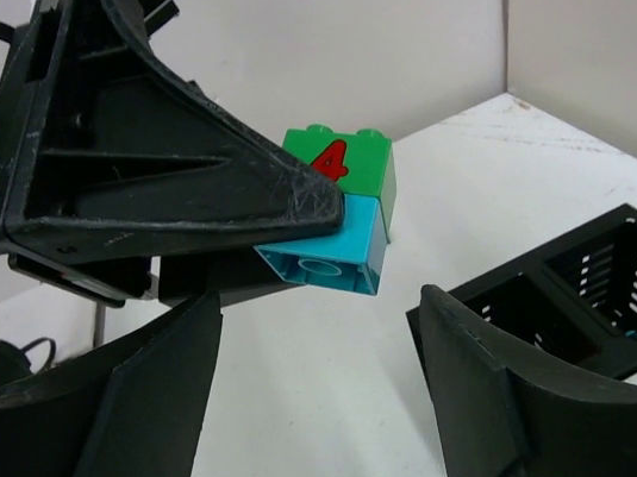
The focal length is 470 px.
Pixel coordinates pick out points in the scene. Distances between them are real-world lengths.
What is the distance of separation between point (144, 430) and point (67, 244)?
0.056 meters

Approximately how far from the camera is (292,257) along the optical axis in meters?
0.141

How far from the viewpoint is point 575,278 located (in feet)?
1.150

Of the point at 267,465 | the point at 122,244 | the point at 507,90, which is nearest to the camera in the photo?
the point at 122,244

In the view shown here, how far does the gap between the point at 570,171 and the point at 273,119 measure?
42.2 centimetres

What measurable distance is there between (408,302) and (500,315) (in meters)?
0.161

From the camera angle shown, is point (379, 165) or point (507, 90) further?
point (507, 90)

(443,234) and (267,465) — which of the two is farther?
(443,234)

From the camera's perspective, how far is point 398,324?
49.0 cm

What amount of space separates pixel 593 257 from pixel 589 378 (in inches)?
12.33

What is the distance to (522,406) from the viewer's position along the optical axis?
6.8 cm

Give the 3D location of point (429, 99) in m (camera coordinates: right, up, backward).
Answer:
(0.185, 0.232, -0.775)

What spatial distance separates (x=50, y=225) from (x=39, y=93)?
43 mm

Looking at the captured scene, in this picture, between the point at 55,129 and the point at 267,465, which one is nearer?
the point at 55,129

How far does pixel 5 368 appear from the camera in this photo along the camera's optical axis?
1.455 feet

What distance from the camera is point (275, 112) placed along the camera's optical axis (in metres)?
0.710

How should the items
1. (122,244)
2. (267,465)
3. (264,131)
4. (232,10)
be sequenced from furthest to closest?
(264,131) → (232,10) → (267,465) → (122,244)

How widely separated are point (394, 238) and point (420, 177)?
126mm

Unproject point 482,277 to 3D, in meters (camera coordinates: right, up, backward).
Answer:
(0.118, -0.028, -0.334)

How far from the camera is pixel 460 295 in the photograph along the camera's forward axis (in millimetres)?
328

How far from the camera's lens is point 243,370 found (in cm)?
50.8

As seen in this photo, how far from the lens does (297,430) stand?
1.433 ft

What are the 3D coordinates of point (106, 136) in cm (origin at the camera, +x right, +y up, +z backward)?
(-6.3, 3.1, -14.2)
